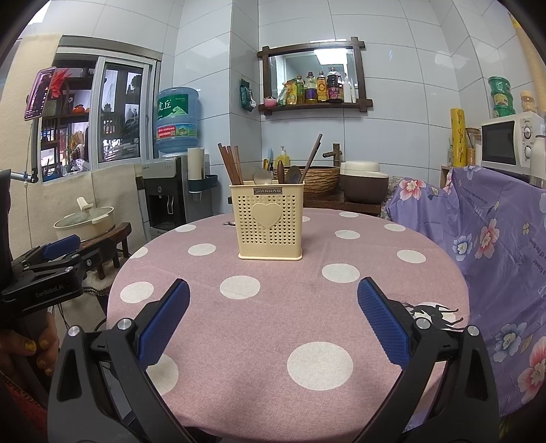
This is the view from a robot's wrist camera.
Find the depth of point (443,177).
Point (443,177) lies at roughly 101.2 cm from the camera.
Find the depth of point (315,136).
Point (315,136) lies at roughly 130.7 cm from the camera.
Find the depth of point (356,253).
Point (356,253) lies at roughly 42.9 cm from the camera.
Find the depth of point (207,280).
Point (207,280) lies at roughly 35.3 cm from the camera.
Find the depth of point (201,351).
Point (201,351) lies at roughly 20.0 cm from the camera.
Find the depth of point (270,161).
Point (270,161) lies at roughly 143.6 cm from the camera.
